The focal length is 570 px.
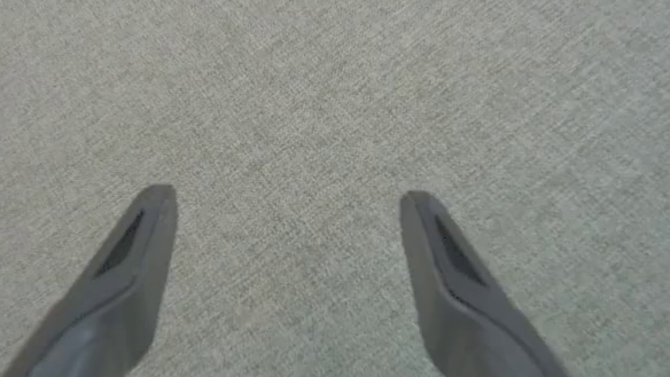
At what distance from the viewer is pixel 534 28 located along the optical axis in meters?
0.162

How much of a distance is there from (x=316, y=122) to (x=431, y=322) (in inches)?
3.36

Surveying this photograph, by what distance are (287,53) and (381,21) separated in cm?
3.0

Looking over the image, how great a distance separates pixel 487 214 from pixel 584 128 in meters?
0.032

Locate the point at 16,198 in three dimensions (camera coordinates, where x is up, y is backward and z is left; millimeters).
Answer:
(-4, -172, 101)

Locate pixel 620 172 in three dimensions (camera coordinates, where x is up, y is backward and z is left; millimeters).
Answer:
(4, -139, -65)

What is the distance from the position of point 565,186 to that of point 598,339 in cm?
3.5

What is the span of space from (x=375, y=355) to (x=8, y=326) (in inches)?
4.15

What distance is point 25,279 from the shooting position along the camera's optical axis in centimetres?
16.1

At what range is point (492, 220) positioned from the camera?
5.60 inches

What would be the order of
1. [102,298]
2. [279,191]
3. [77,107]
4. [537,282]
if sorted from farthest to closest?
[77,107], [279,191], [537,282], [102,298]

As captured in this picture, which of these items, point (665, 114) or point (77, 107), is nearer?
point (665, 114)

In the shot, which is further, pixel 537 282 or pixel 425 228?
pixel 537 282

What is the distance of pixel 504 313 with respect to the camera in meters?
0.081

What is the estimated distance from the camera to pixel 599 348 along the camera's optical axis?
125 millimetres

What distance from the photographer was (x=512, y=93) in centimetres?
15.6

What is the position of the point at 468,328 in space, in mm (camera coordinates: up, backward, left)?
(-19, -81, -18)

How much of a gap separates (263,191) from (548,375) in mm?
97

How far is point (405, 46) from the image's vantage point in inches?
6.60

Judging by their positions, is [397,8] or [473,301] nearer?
[473,301]

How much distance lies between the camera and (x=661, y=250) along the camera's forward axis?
0.130 meters

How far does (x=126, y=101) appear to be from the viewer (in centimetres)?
17.8

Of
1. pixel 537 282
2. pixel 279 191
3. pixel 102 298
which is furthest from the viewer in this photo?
pixel 279 191
